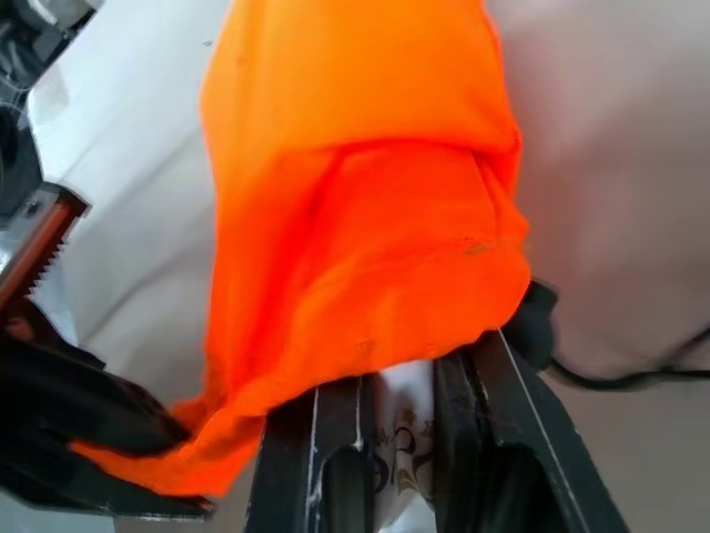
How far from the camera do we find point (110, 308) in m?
0.233

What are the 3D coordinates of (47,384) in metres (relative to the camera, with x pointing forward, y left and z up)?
(0.105, 0.073, -0.029)

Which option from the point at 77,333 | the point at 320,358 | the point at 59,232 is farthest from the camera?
the point at 77,333

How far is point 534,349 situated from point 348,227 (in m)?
0.041

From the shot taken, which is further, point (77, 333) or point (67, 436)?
point (77, 333)

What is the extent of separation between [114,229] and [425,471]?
250 mm

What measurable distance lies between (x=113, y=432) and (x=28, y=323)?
0.158ft

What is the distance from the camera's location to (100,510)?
0.329 ft

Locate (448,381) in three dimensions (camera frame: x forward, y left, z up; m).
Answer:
(0.063, -0.014, -0.017)

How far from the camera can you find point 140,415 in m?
0.102

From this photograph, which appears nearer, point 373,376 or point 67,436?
point 373,376

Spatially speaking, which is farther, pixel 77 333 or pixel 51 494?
pixel 77 333

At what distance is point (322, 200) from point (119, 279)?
19.6cm

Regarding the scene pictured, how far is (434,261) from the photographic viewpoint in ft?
0.215

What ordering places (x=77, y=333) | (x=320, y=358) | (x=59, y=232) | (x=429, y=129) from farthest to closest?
(x=77, y=333), (x=59, y=232), (x=429, y=129), (x=320, y=358)

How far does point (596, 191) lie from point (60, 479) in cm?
16.0

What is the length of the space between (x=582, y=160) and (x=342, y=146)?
8.7 cm

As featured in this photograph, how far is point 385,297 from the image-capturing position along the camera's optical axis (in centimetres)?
6.4

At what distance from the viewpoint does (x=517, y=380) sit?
0.063 meters

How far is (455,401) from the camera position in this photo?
0.061m

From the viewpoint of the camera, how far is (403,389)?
66 mm

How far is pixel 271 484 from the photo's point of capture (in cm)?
5.5

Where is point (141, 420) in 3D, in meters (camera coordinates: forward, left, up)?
(0.101, 0.048, -0.036)
